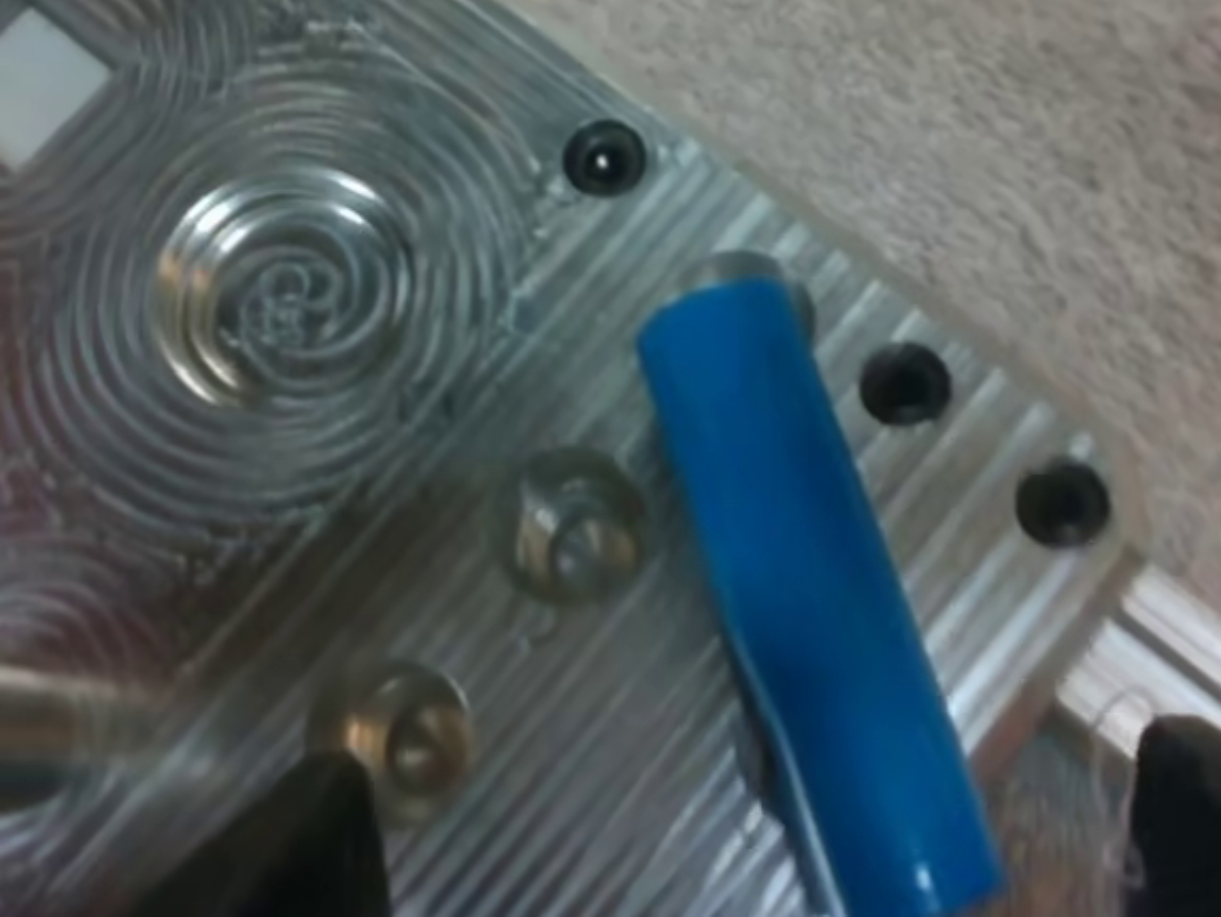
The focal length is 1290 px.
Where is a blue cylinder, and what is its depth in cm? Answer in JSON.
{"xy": [820, 628], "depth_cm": 13.0}
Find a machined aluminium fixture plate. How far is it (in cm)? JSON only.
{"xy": [337, 256], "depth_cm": 15.9}
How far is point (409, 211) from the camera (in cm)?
15.9
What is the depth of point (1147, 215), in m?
0.216
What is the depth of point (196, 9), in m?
0.168
